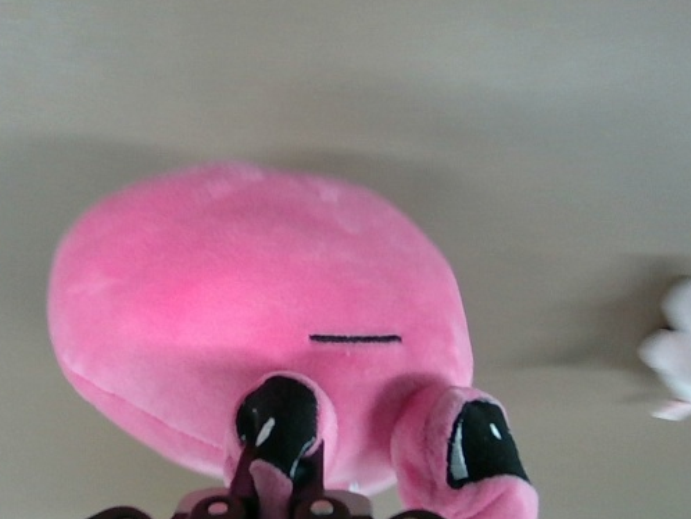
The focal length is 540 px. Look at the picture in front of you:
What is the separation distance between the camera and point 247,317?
7.95 inches

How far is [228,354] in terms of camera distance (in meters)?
0.195

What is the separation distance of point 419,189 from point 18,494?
0.423 m

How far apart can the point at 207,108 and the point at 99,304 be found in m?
0.201

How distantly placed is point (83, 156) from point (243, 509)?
314mm

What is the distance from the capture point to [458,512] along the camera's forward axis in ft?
0.524

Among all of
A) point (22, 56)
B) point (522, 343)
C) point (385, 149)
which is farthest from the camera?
point (522, 343)

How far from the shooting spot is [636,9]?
41.7cm

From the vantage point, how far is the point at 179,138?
14.53 inches

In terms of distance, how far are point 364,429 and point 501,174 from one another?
298mm

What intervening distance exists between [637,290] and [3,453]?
573mm

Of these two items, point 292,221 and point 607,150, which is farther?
point 607,150

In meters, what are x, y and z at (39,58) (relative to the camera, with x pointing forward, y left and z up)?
(0.333, 0.193, 0.127)

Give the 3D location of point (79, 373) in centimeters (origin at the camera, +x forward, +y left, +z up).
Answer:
(20.5, 10.5, -4.5)

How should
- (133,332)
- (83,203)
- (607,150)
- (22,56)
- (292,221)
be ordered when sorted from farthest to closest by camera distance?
(607,150)
(83,203)
(22,56)
(292,221)
(133,332)

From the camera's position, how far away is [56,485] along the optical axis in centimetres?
43.9

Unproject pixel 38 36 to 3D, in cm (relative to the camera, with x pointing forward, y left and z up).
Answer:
(32.9, 19.1, 13.9)

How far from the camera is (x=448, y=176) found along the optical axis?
1.400 feet

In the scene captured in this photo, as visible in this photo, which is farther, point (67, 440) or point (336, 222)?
point (67, 440)

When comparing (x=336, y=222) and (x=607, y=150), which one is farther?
(x=607, y=150)

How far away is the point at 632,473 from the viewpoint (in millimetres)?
597

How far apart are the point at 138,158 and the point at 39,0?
0.354ft

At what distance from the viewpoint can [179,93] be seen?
360 millimetres
